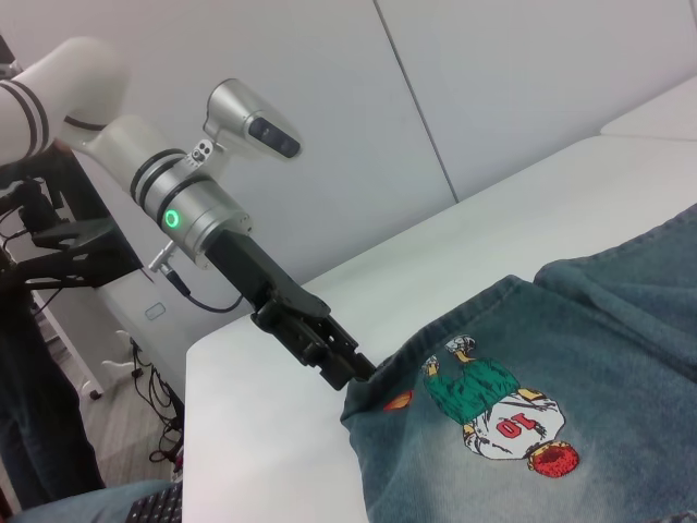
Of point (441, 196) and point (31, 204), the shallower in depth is point (441, 196).
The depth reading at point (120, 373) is 2416 millimetres.
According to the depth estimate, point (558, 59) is 854 millimetres from the camera.
